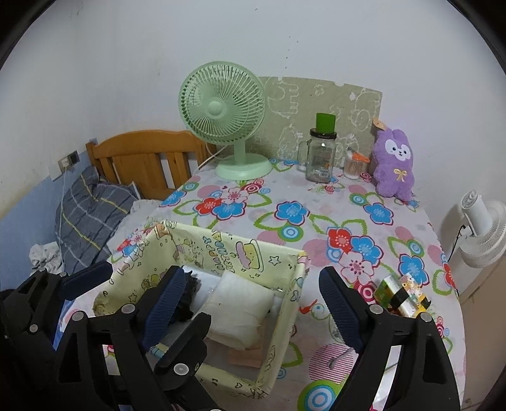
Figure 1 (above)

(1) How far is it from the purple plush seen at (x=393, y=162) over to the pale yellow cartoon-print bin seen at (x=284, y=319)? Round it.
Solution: roughly 51 cm
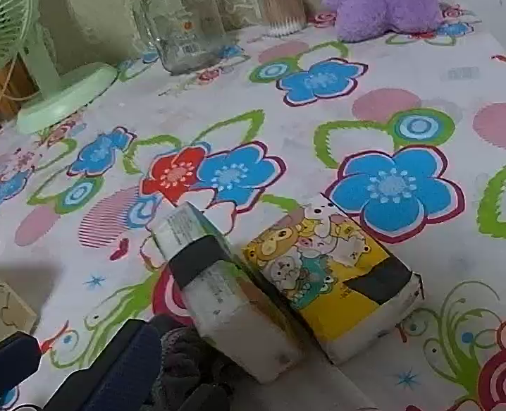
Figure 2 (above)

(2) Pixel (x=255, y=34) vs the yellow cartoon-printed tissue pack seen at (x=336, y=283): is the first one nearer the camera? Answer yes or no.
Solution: no
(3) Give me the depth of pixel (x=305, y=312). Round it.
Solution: roughly 17 cm
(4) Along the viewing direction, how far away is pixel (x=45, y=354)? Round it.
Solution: roughly 23 cm
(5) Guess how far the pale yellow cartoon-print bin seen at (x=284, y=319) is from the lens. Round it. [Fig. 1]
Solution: roughly 15 cm
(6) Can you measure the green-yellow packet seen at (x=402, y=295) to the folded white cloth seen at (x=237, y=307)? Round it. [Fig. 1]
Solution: roughly 21 cm
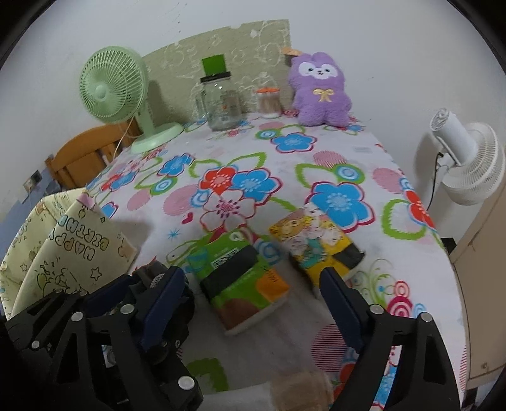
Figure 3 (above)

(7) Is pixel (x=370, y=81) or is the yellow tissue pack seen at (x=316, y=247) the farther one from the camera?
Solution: pixel (x=370, y=81)
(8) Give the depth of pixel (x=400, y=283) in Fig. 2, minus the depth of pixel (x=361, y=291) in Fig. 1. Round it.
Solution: -9 cm
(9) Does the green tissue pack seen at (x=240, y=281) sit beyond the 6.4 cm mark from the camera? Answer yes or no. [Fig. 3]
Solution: yes
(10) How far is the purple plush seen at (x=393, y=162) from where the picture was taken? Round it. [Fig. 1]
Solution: roughly 42 cm
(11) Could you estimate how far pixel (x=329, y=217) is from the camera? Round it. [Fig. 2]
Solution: roughly 20 cm
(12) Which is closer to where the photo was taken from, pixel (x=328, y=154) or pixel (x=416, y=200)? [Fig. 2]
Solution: pixel (x=416, y=200)
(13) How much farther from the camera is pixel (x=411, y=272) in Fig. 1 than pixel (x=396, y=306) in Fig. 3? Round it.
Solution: 15 cm
